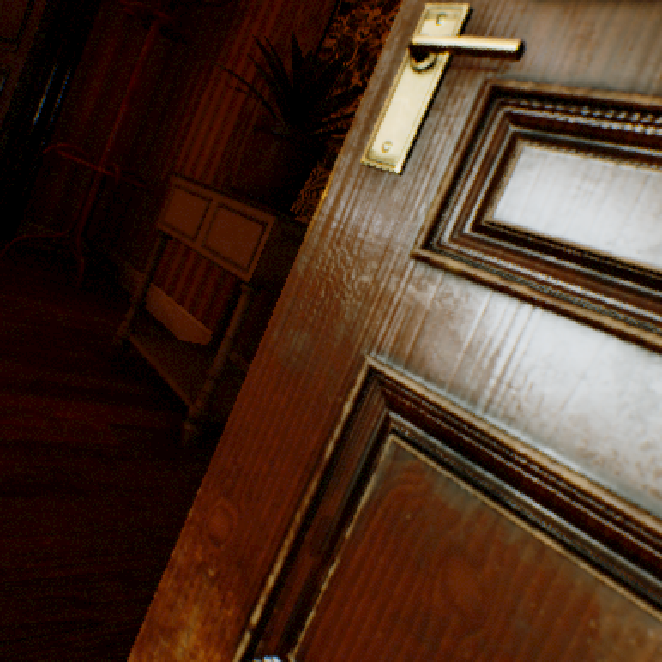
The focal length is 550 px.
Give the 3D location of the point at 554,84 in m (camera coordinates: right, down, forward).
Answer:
(0.26, -0.29, 0.63)

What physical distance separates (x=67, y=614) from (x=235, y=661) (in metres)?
0.47

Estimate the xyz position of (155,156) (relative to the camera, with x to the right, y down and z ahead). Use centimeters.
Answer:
(-131, -130, 395)

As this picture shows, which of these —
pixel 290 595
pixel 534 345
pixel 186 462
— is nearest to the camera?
pixel 534 345

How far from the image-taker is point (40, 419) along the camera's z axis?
1.68m

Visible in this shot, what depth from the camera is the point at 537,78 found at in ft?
2.13

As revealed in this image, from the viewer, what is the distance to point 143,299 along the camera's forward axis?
90.8 inches

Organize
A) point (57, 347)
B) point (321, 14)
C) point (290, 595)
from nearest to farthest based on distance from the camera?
point (290, 595)
point (57, 347)
point (321, 14)

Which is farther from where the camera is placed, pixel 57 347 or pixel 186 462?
pixel 57 347

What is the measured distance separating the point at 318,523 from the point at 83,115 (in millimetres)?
3870

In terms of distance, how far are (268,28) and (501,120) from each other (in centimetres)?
303

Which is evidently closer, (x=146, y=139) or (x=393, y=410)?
(x=393, y=410)

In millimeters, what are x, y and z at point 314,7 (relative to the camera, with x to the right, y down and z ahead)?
(-83, -1633, 2647)

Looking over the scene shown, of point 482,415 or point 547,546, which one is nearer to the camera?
point 547,546

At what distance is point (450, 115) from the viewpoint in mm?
713

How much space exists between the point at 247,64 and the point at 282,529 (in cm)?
318

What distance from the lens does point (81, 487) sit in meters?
1.45

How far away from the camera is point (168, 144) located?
3834mm

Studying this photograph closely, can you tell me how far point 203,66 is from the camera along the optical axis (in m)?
3.71

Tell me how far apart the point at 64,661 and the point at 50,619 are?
9 centimetres

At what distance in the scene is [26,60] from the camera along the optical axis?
349 cm

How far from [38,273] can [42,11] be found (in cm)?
181

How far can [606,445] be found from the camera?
0.56 metres
